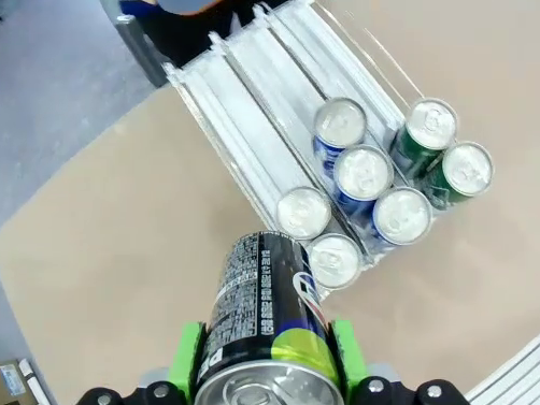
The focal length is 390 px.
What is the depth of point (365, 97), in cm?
48.1
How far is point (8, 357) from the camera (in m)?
1.50
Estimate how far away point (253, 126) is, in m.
0.51
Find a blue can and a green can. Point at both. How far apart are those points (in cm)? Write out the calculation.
Blue can: pixel (340, 117), depth ~ 34.9 cm
Green can: pixel (463, 176), depth ~ 32.1 cm
Difference in the image plane ~ 12.4 cm
Depth difference = 34.9 - 32.1 = 2.8 cm
Distance = sqrt(difference in the image plane**2 + depth difference**2) = sqrt(12.4**2 + 2.8**2) = 12.7 cm
